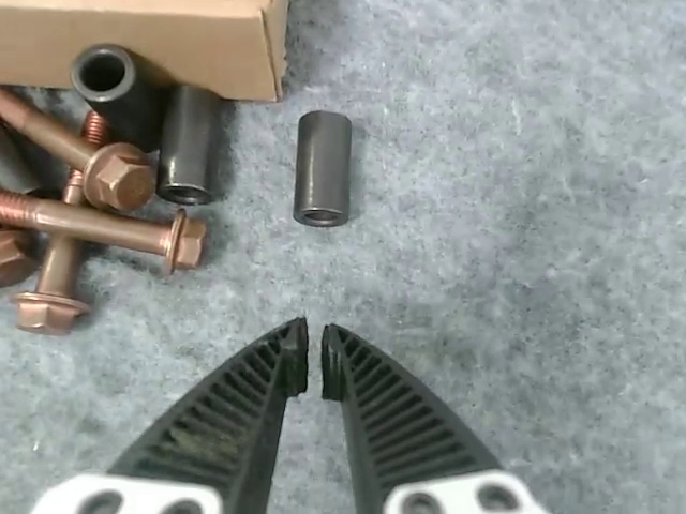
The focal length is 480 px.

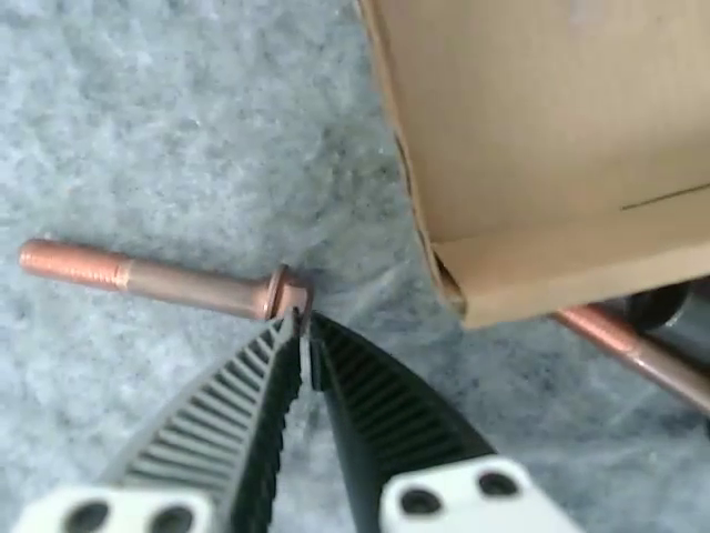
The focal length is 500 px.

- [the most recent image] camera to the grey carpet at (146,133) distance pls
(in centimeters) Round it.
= 14
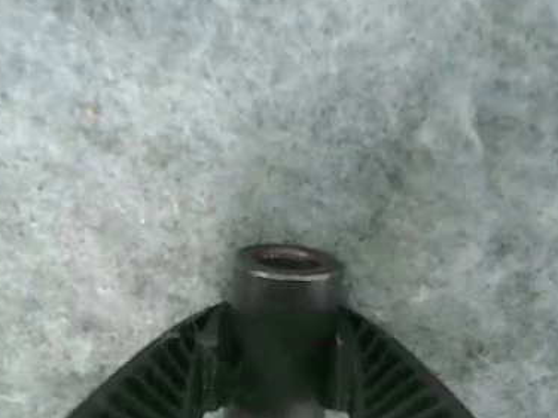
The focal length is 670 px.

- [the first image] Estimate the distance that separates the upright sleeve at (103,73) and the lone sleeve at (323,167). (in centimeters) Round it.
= 7
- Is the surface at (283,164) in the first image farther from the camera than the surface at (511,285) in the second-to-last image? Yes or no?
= yes
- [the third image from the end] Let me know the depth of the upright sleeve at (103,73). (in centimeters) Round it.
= 15
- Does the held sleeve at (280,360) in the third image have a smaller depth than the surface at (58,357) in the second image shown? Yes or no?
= yes
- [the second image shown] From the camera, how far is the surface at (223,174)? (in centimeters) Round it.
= 14
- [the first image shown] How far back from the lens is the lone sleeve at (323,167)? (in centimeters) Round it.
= 16
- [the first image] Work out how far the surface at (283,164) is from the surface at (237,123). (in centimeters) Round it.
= 2
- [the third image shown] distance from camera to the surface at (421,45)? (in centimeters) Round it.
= 12
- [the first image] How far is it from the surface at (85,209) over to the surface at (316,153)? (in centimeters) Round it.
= 7
